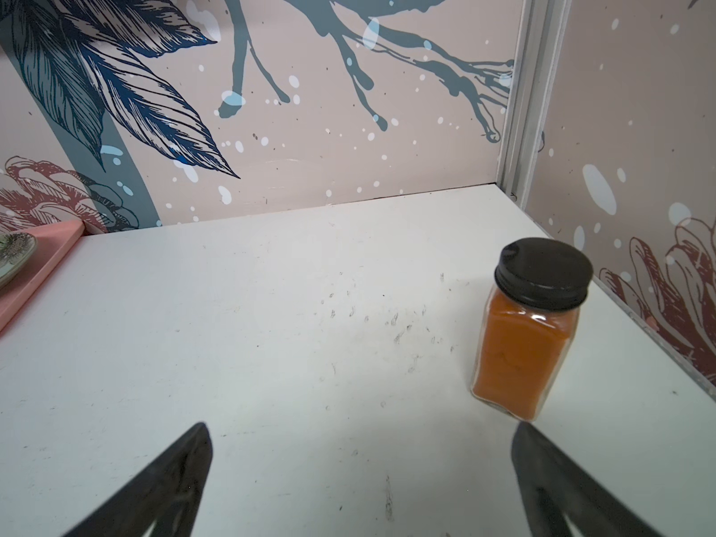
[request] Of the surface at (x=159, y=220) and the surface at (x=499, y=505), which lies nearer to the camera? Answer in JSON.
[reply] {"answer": "surface at (x=499, y=505)"}
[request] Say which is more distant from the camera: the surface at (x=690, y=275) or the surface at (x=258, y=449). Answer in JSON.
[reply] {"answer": "surface at (x=690, y=275)"}
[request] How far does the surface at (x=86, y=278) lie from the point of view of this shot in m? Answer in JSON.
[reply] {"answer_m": 0.377}
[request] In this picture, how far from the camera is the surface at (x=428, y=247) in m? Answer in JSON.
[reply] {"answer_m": 0.356}
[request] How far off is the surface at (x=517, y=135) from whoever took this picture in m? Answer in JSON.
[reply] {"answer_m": 0.444}
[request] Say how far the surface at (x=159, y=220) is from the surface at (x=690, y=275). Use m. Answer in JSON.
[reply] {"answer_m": 0.660}
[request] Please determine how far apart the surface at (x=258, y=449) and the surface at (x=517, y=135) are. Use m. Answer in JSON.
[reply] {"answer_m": 0.488}
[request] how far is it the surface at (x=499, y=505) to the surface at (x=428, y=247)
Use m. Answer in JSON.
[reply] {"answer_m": 0.239}
